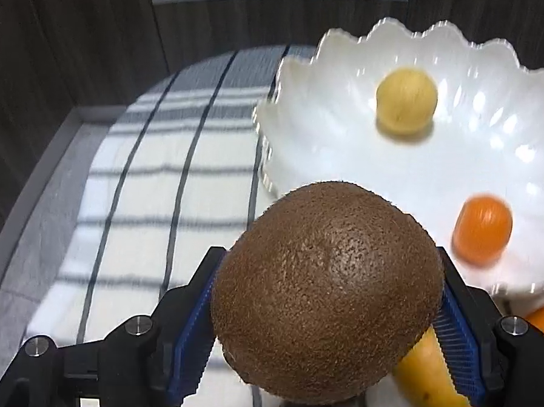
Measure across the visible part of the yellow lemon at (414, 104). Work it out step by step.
Real span: about 5.1 cm
Opposite edges: (376, 104), (436, 104)
Span in the image = 436 - 376 = 60 px
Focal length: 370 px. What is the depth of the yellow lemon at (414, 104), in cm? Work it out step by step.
Depth = focal length * real span / span in the image = 370 * 5.1 / 60 = 31.4 cm
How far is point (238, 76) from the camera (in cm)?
40.4
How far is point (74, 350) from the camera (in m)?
0.063
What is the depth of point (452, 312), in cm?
8.3
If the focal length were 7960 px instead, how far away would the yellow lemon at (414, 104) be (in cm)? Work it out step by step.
Depth = focal length * real span / span in the image = 7960 * 5.1 / 60 = 676.6 cm
